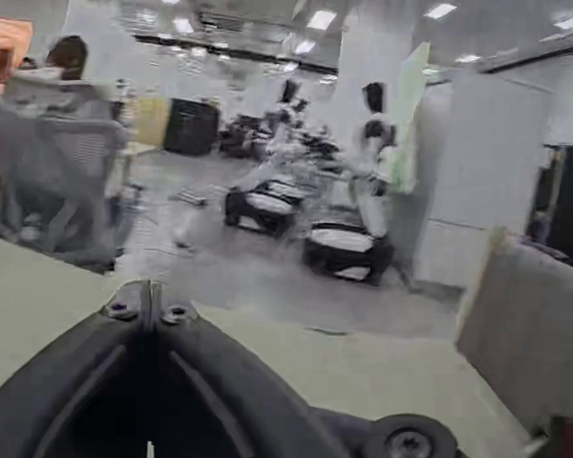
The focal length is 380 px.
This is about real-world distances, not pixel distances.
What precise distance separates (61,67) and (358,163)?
2.148m

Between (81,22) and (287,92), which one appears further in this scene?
(81,22)

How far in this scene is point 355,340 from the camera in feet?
3.574

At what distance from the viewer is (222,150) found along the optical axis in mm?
7271

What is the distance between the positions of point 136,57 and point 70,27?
1456 mm

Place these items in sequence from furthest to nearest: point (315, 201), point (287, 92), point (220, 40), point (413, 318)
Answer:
point (220, 40)
point (315, 201)
point (287, 92)
point (413, 318)

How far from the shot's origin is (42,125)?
827 mm

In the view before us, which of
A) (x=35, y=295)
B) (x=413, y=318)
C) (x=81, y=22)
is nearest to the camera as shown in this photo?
(x=35, y=295)

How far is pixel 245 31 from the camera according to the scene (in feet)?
22.629

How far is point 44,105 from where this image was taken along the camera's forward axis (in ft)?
2.723

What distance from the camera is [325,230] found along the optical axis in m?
3.071

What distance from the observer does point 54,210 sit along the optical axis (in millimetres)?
1049

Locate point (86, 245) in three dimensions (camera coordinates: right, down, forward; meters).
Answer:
(-0.670, 0.083, 1.176)

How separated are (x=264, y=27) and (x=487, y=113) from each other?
5617mm

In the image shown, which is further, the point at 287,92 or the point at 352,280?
the point at 287,92

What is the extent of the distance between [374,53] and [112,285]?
18.208 feet

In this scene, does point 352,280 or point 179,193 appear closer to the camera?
point 352,280

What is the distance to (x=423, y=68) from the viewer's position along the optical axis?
10.556 ft

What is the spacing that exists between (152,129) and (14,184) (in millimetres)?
6050

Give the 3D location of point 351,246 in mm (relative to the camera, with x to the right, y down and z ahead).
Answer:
(485, 145, 2880)

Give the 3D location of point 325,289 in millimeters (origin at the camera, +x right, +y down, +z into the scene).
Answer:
(285, 433, 2730)

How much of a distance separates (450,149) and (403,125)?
2.591ft

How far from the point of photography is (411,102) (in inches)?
137.82
